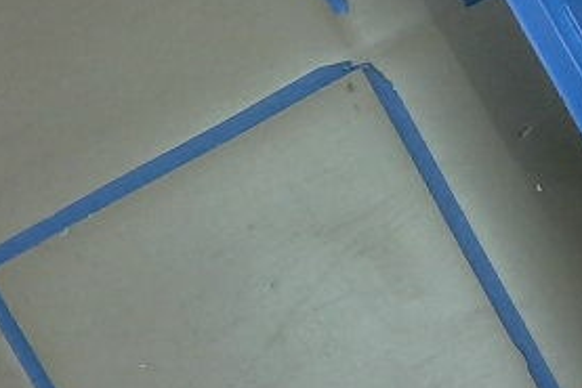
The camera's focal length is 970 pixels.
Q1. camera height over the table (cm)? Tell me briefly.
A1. The lens's height over the table is 49.0cm.

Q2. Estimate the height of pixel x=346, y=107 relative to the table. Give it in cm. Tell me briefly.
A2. Relative to the table, the height of pixel x=346, y=107 is 0.0cm.

